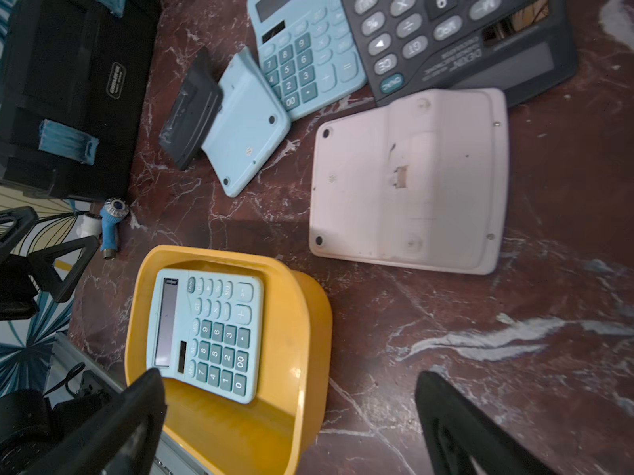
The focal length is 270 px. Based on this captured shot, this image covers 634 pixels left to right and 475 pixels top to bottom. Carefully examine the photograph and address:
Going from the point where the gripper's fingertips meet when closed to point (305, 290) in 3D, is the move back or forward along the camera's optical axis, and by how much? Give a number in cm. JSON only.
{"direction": "forward", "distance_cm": 10.5}

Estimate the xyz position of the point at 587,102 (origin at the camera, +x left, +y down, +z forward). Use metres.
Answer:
(-0.168, -0.079, 0.187)

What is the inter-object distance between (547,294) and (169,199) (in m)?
0.448

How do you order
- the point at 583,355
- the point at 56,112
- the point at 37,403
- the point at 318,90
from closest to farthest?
the point at 583,355, the point at 318,90, the point at 37,403, the point at 56,112

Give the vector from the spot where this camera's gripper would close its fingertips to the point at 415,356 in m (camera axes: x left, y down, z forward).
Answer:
(-0.083, 0.034, 0.118)

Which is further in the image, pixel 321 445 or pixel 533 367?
pixel 321 445

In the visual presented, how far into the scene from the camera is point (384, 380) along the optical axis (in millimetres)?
221

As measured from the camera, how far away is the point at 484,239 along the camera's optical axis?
0.190 metres

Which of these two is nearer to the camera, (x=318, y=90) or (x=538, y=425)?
(x=538, y=425)

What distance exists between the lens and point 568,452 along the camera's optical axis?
171 millimetres

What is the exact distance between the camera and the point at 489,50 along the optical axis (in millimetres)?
198

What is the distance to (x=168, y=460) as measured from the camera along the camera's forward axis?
32.5cm

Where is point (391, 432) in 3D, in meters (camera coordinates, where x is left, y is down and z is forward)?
(-0.055, 0.139, 0.214)

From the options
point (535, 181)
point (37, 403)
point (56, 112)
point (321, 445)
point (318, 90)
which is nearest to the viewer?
point (535, 181)

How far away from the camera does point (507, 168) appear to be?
192mm

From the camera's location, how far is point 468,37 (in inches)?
7.74

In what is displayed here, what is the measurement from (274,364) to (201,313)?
101mm

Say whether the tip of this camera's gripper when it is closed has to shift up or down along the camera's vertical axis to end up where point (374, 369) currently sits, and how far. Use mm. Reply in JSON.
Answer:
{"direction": "down", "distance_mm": 51}

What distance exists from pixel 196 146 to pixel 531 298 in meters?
0.354

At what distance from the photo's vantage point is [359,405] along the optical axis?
227 mm

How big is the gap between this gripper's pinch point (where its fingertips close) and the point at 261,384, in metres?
0.200

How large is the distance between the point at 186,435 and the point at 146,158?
429 millimetres

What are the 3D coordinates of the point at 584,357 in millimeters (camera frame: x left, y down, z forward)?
(-151, 64, 173)

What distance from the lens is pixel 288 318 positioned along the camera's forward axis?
0.861ft

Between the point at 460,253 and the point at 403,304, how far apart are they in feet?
0.191

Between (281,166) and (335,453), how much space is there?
0.262 metres

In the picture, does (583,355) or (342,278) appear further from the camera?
(342,278)
